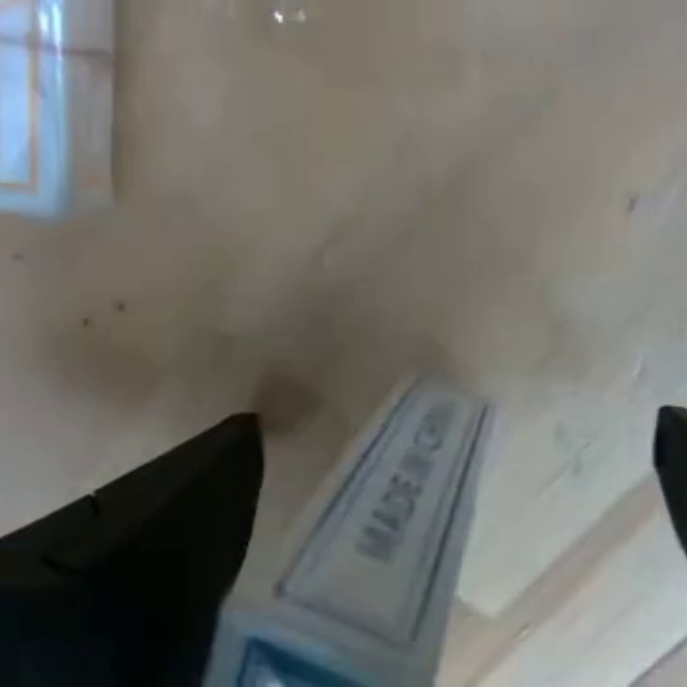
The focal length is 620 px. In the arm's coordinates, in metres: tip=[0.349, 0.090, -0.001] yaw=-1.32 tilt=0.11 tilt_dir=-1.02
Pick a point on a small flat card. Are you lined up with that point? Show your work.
Small flat card: pixel (388, 516)
Spot straight below the gripper: (471, 446)
Gap right in the image: about -0.016 m
Gap up in the image: about 0.004 m
Image right, in the arm's axes = (cos(yaw), sin(yaw)) = (cos(-1.32), sin(-1.32)) = (0.248, -0.969)
Image up, in the arm's axes = (-sin(yaw), cos(yaw)) = (0.969, 0.248)
Move = gap right * image right + gap up * image up = -0.016 * (0.248, -0.969) + 0.004 * (0.969, 0.248) = (0.000, 0.016) m
Target = tip + move = (0.349, 0.090) + (0.000, 0.016) = (0.349, 0.106) m
Distance to move = sqrt(0.000^2 + 0.016^2) = 0.016 m
Lined up (within 0.02 m)? 0.016 < 0.02, so yes
